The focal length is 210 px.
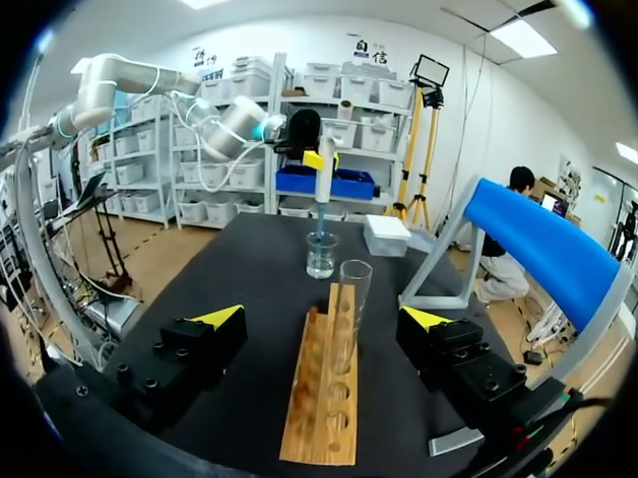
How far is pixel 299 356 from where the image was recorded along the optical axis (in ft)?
0.909

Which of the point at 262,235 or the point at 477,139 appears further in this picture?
the point at 477,139

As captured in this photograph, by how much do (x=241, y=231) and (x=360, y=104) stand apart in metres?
1.490

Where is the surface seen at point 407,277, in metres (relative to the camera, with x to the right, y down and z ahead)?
(0.207, 0.091, 0.466)

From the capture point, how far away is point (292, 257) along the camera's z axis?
517 millimetres

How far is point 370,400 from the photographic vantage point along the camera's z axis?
0.704 feet

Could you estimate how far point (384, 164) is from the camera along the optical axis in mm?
2186

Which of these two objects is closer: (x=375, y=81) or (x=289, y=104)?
(x=375, y=81)

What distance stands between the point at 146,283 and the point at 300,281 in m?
1.668

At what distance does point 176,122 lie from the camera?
6.276 feet

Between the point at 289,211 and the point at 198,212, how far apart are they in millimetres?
998

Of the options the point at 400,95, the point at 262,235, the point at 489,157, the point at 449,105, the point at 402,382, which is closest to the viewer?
the point at 402,382

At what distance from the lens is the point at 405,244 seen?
20.81 inches

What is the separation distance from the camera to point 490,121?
1.719 m

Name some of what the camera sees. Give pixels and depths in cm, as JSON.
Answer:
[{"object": "tube", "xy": [349, 301], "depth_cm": 13.5}]

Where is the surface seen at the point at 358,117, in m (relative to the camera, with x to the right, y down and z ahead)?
(0.376, -1.185, 1.823)

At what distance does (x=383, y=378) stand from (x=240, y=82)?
2135 mm

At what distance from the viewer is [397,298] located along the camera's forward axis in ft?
1.316
